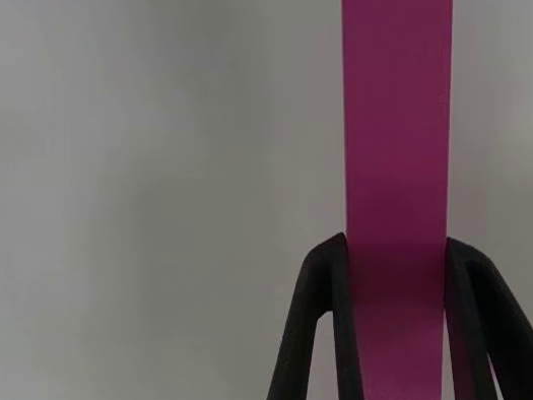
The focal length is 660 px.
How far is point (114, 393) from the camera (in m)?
0.163
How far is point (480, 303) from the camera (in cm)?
11.6
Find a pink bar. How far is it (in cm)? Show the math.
Location: (394, 26)
Endpoints: (349, 251), (444, 251)
Apparent size = 444 - 349 = 95 px
True size ≈ 1.7 cm
Distance = focal length · true size / apparent size = 660 · 1.7 / 95 = 11.8 cm
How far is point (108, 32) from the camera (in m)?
0.153
